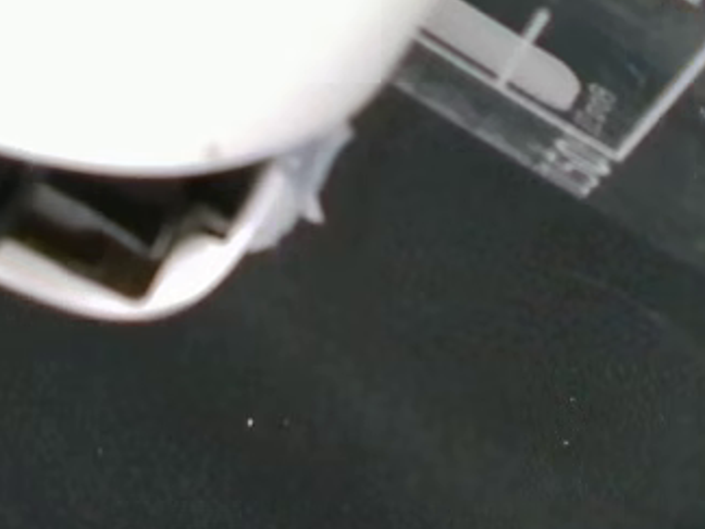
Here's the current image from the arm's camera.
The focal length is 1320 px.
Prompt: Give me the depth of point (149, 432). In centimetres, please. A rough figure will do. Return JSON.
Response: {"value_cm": 23}

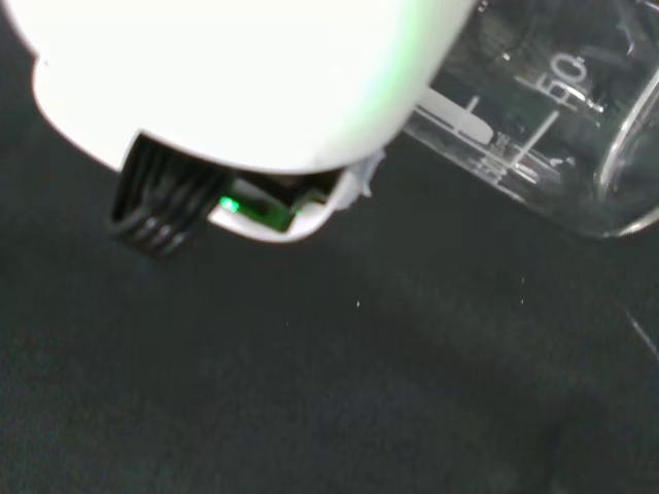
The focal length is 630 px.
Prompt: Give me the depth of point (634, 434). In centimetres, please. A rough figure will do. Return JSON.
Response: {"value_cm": 21}

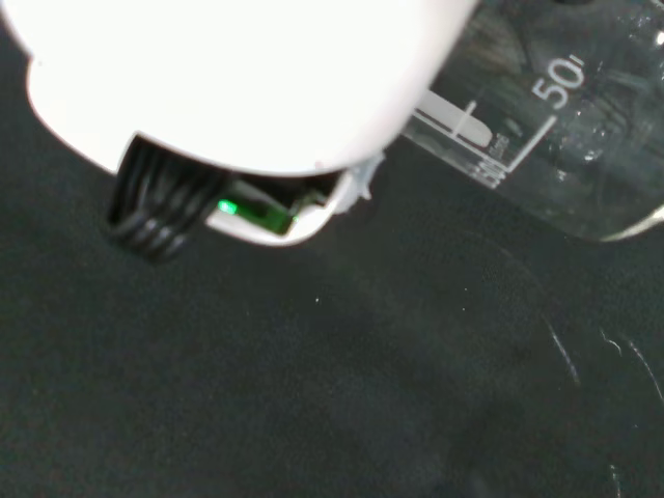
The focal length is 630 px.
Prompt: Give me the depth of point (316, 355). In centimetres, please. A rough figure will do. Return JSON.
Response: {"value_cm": 24}

